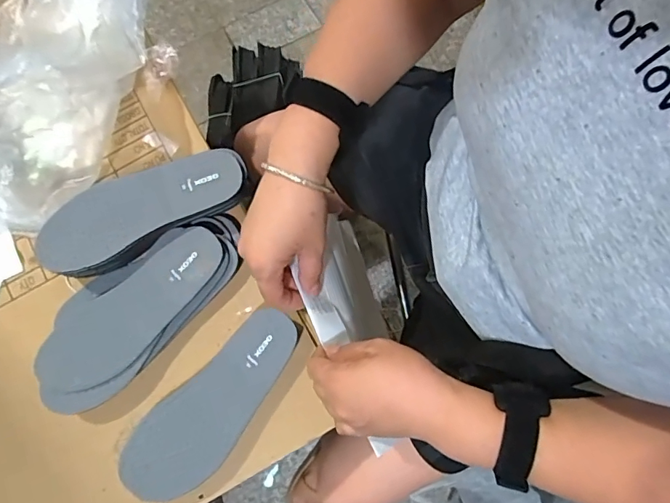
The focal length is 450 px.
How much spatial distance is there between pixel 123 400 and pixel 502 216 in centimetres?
38.8

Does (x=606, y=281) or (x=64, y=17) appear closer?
(x=606, y=281)

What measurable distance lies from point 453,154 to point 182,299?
0.914 feet

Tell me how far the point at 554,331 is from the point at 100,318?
1.269 feet

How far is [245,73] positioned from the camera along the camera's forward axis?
3.130 feet

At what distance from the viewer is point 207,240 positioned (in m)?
0.44

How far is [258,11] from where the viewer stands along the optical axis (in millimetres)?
1219

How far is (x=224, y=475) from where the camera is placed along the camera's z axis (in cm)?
42.5

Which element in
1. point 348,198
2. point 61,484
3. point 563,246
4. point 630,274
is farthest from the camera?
point 348,198

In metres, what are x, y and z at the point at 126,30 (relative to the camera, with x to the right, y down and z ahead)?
(-0.214, -0.227, 0.466)

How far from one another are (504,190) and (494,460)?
0.18 metres

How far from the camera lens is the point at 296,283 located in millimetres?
396

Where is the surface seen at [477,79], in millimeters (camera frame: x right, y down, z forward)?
(77, -93, 245)

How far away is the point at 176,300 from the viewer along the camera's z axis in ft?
1.41

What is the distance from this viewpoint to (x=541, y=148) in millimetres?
219

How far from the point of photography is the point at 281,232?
1.112 ft

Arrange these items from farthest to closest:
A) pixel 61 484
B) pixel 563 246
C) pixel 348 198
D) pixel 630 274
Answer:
pixel 348 198
pixel 61 484
pixel 563 246
pixel 630 274

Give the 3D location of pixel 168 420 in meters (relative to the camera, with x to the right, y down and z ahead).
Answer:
(-0.153, 0.155, 0.417)

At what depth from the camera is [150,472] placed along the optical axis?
1.334 ft

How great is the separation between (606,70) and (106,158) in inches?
18.68

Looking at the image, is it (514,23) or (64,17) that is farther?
(64,17)

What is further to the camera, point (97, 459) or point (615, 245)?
point (97, 459)

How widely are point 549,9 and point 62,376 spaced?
46.3 centimetres
